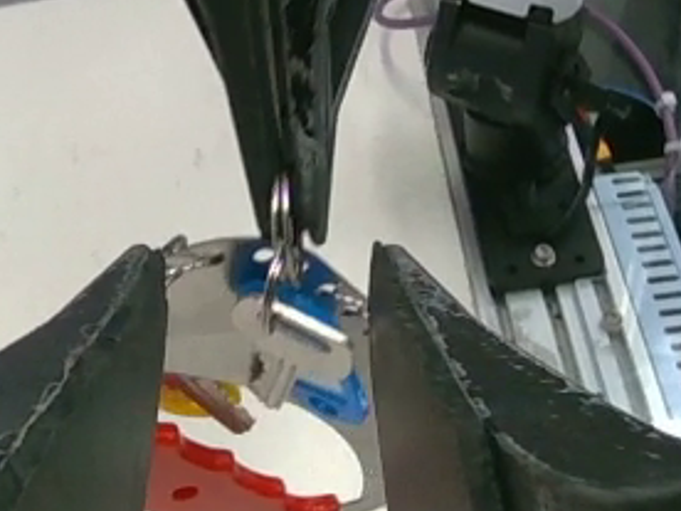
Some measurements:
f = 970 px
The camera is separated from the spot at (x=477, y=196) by 62.5 cm.
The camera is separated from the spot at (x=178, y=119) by 69.8 cm.
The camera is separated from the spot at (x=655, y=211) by 61.3 cm.
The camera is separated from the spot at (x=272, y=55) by 16.4 cm.
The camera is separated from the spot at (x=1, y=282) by 64.0 cm.
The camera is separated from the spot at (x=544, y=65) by 50.9 cm.
